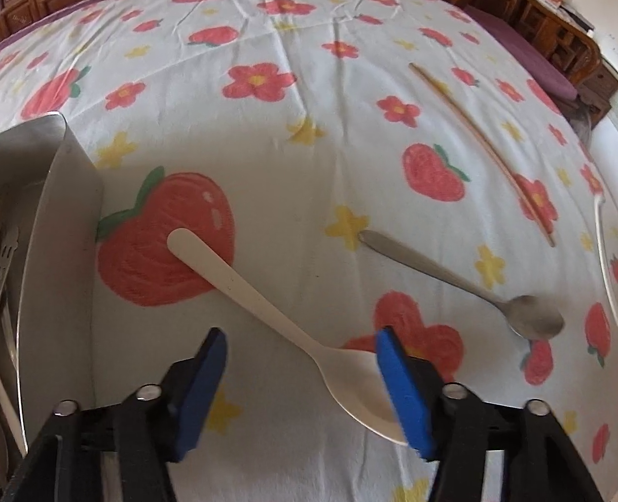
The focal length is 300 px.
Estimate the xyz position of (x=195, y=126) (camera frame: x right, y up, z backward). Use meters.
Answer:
(-0.073, 0.081, -0.177)

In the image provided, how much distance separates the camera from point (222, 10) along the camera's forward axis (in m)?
0.260

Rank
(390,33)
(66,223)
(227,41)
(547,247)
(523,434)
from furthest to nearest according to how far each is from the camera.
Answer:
(390,33) → (227,41) → (547,247) → (66,223) → (523,434)

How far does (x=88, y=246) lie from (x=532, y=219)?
29.6cm

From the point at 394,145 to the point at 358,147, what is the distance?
0.089ft

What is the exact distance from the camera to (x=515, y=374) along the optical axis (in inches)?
5.45

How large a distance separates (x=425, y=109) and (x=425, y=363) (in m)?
0.207

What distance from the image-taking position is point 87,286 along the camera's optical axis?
0.399ft

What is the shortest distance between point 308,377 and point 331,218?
8.2 cm

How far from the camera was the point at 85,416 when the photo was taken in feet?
0.198

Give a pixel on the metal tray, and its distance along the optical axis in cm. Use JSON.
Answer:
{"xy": [55, 236], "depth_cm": 9.6}

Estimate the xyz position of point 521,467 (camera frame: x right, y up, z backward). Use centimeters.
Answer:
(5.3, -5.3, -4.6)

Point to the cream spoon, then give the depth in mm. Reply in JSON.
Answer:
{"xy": [282, 330], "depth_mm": 134}

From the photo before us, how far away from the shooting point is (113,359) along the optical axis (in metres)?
0.116

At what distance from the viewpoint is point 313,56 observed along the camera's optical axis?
22.7 centimetres

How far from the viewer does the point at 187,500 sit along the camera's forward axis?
0.309 feet

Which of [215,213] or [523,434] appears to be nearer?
[523,434]

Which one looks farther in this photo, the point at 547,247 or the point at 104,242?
the point at 547,247

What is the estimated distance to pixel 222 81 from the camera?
0.652 feet
